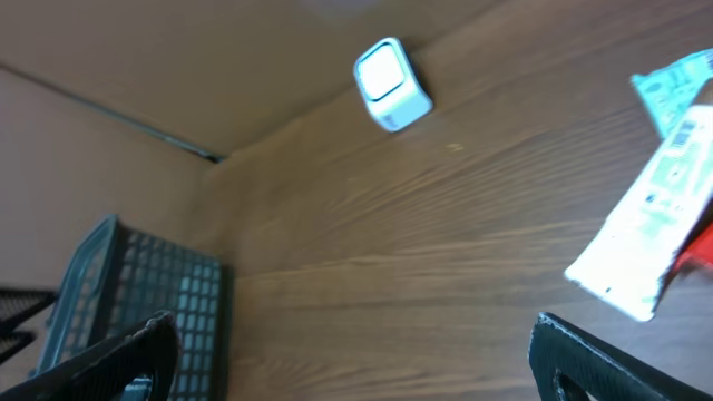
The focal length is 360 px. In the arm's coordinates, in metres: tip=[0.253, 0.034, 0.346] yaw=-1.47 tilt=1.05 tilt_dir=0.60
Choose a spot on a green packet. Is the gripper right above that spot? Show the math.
Green packet: pixel (666, 88)
Spot straight below the gripper: (597, 356)
Error right in the image ≈ 0.122 m
Error up in the image ≈ 0.247 m
Image right, in the arm's axes = (cos(yaw), sin(yaw)) = (cos(-1.47), sin(-1.47)) = (0.101, -0.995)
Image up, in the arm's axes = (-sin(yaw), cos(yaw)) = (0.995, 0.101)
Move = error right × image right + error up × image up = 0.122 × (0.101, -0.995) + 0.247 × (0.995, 0.101) = (0.258, -0.096) m
Goal = tip + move = (0.253, 0.034) + (0.258, -0.096) = (0.511, -0.062) m
Length of the move = √(0.258² + (-0.096)²) = 0.275 m
Lined up (within 0.02 m)? 0.275 ≥ 0.02, so no
